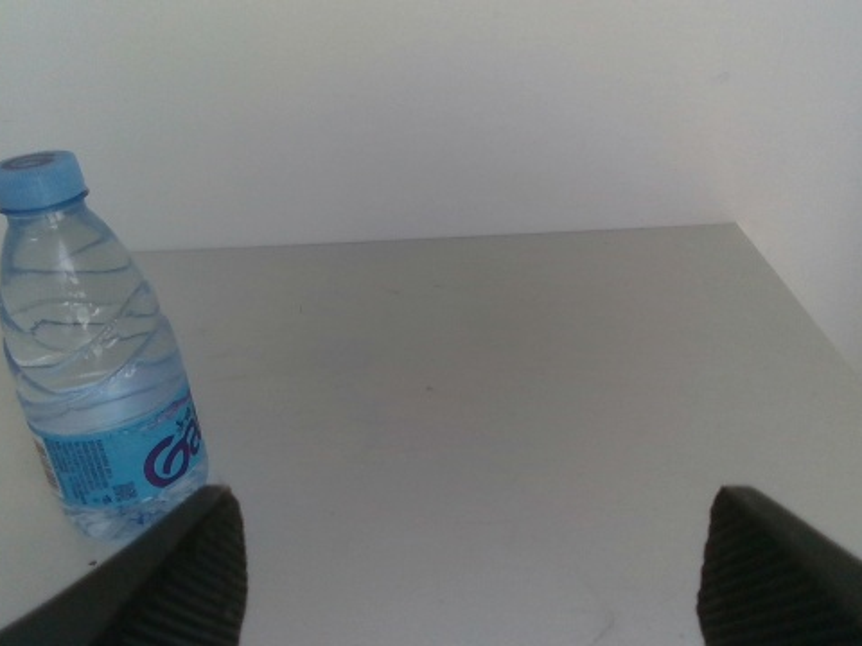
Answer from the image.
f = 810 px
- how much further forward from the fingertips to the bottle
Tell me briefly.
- About 18 cm, forward only.
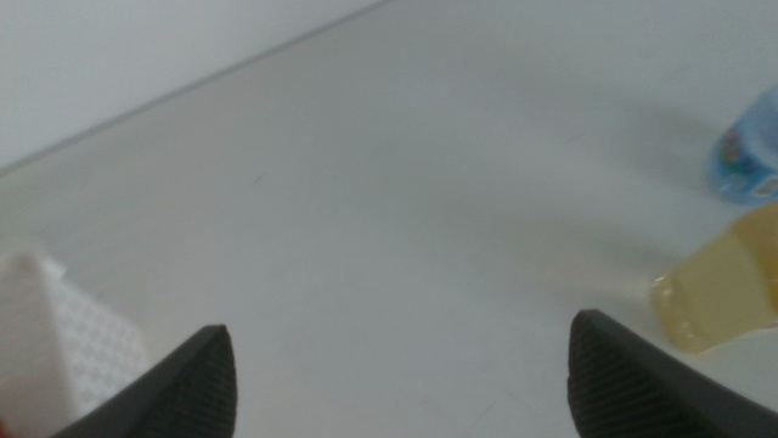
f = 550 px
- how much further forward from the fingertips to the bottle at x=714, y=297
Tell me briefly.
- About 22 cm, forward only.
